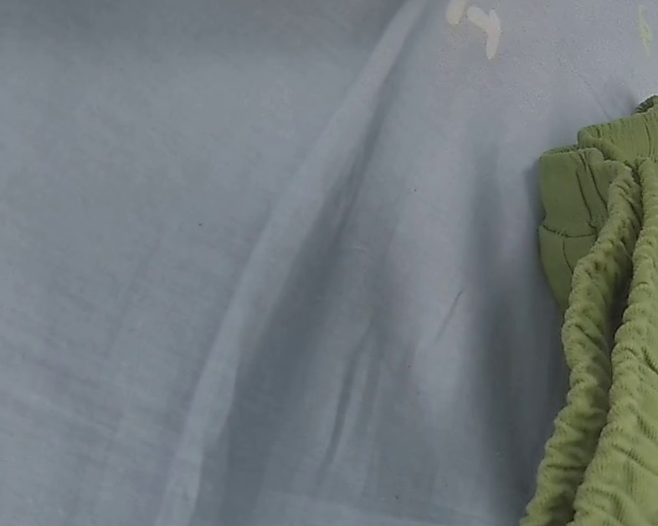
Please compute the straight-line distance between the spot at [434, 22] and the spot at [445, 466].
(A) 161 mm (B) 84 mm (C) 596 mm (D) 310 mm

A

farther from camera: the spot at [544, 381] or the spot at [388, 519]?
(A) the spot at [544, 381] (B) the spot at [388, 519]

A

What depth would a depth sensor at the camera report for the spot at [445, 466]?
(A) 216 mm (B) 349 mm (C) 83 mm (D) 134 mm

D

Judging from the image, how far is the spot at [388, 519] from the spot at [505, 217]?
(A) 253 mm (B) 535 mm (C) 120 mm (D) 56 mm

C

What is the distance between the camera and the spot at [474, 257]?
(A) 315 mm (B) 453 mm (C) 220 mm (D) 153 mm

D

